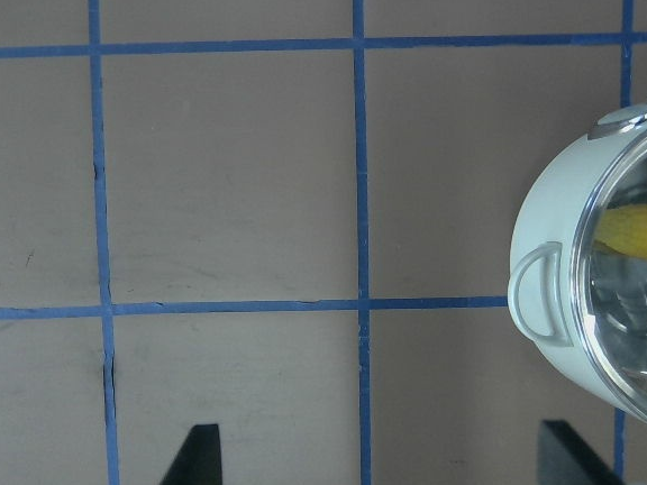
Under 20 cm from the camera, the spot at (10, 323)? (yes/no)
no

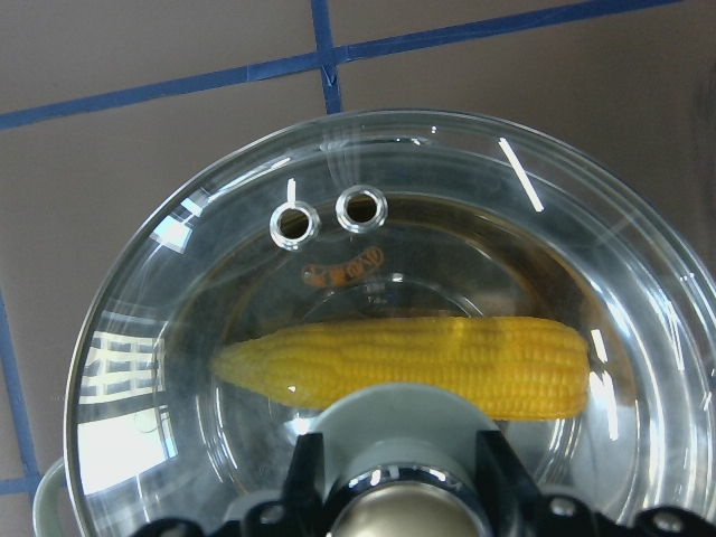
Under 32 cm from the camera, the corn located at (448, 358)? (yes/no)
yes

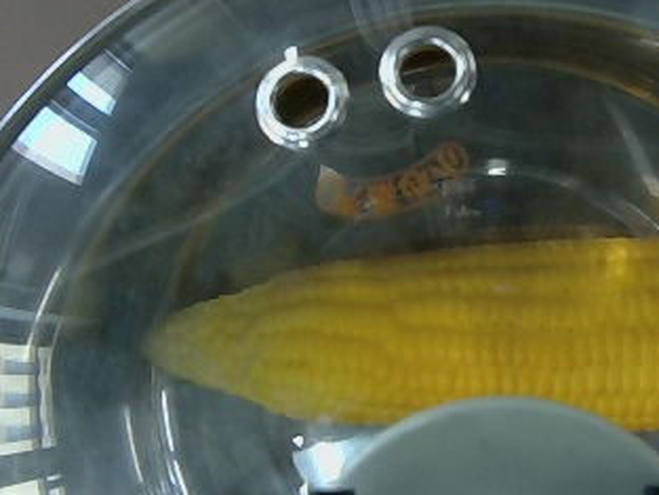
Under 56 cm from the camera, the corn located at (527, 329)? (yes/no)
yes

